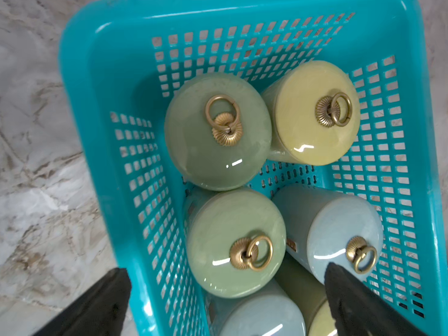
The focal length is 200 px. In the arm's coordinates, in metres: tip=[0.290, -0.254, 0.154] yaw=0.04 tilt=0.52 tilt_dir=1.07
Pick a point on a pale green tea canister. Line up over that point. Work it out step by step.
Pale green tea canister: at (234, 222)
Going straight down, the gripper lands at: (207, 234)
Error right in the picture ≈ 0.019 m
Error up in the picture ≈ 0.006 m
Picture right, in the arm's axes = (cos(yaw), sin(yaw)) = (cos(0.04), sin(0.04)) = (0.999, 0.040)
Picture up, in the arm's axes = (-sin(yaw), cos(yaw)) = (-0.040, 0.999)
Move = error right × picture right + error up × picture up = 0.019 × (0.999, 0.040) + 0.006 × (-0.040, 0.999) = (0.019, 0.007) m
Target = tip + move = (0.290, -0.254) + (0.019, 0.007) = (0.309, -0.247) m
Distance to move = √(0.019² + 0.007²) = 0.02025 m
Lined up to begin with (within 0.02 m)? 0.02025 ≥ 0.02, so no
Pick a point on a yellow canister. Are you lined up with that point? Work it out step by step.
Yellow canister: at (311, 101)
Going straight down, the gripper lands at: (207, 234)
Error right in the picture ≈ 0.081 m
Error up in the picture ≈ 0.091 m
Picture right, in the arm's axes = (cos(yaw), sin(yaw)) = (cos(0.04), sin(0.04)) = (0.999, 0.040)
Picture up, in the arm's axes = (-sin(yaw), cos(yaw)) = (-0.040, 0.999)
Move = error right × picture right + error up × picture up = 0.081 × (0.999, 0.040) + 0.091 × (-0.040, 0.999) = (0.077, 0.094) m
Target = tip + move = (0.290, -0.254) + (0.077, 0.094) = (0.367, -0.160) m
Distance to move = √(0.077² + 0.094²) = 0.122 m
Lined up (within 0.02 m)? 0.122 ≥ 0.02, so no
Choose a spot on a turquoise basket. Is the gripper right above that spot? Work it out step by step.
Turquoise basket: at (138, 44)
Going straight down, the gripper lands at: (207, 234)
Error right in the picture ≈ -0.043 m
Error up in the picture ≈ 0.117 m
Picture right, in the arm's axes = (cos(yaw), sin(yaw)) = (cos(0.04), sin(0.04)) = (0.999, 0.040)
Picture up, in the arm's axes = (-sin(yaw), cos(yaw)) = (-0.040, 0.999)
Move = error right × picture right + error up × picture up = -0.043 × (0.999, 0.040) + 0.117 × (-0.040, 0.999) = (-0.048, 0.115) m
Target = tip + move = (0.290, -0.254) + (-0.048, 0.115) = (0.242, -0.139) m
Distance to move = √((-0.048)² + 0.115²) = 0.125 m
Lined up (within 0.02 m)? 0.125 ≥ 0.02, so no
